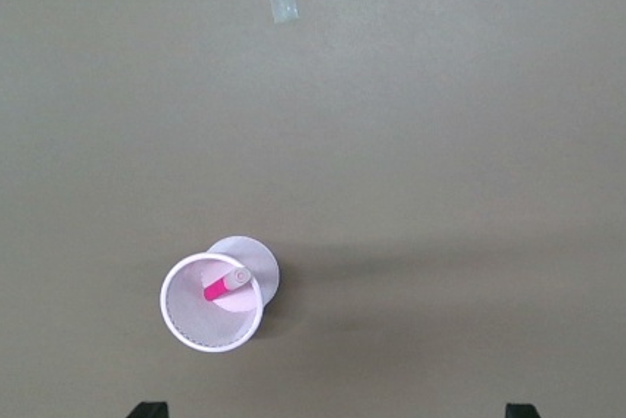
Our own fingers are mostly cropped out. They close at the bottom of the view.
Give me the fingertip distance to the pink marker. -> 33.1 cm
